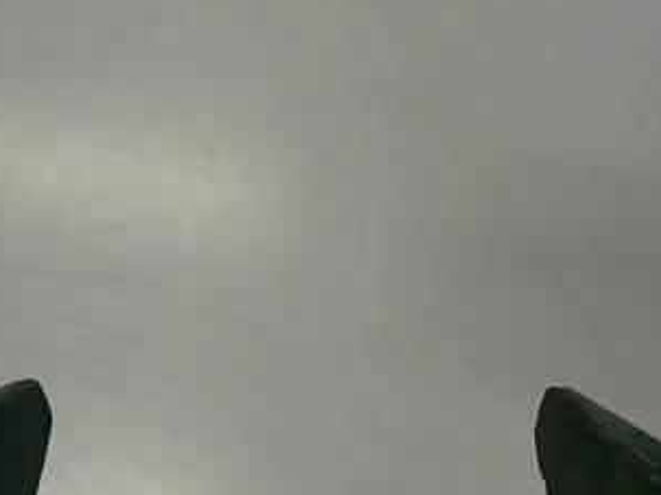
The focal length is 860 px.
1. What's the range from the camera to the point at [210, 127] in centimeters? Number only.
39.0
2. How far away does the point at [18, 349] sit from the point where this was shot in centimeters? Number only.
38.5
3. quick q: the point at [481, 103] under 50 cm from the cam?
yes
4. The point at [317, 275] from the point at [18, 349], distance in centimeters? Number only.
14.1
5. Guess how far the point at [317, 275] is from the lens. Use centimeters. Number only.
37.7
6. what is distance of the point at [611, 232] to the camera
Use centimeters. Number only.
36.8
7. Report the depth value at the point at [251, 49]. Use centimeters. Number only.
39.2
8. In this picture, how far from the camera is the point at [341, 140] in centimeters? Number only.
38.3
